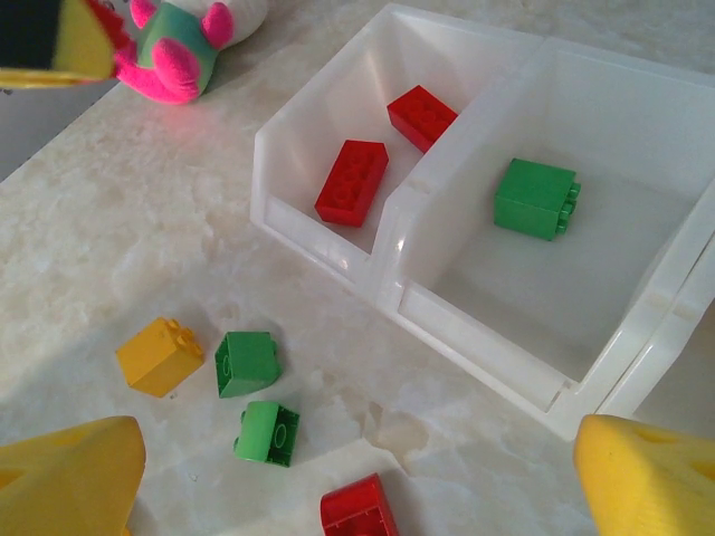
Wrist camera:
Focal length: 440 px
Width of the green brick at (534, 200) please. A rough figure will do.
0.05 m

In this image, is the red lego at (349, 192) narrower than 0.08 m?
Yes

How far is it from the white tray at (547, 321) over to the red lego at (349, 192)? A rough figure will do.
0.16 m

Which is the closer of the two, the white tray or the red lego at (349, 192)?
The white tray

